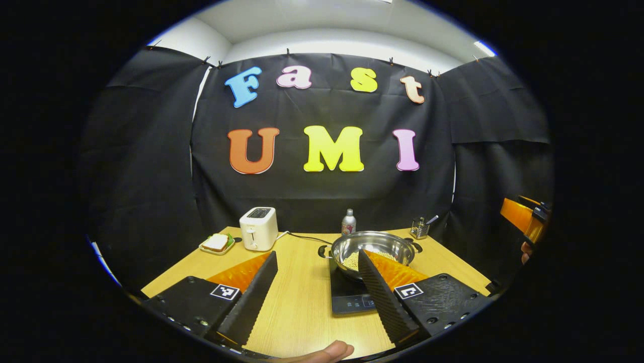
proximity winner the induction cooktop at 347,297 vs the bottle at 348,223: the induction cooktop
the small utensil holder at 420,228 vs the wooden table at 302,302 closest: the wooden table
closest between the spot at 218,270 and the toaster at 259,228: the spot at 218,270
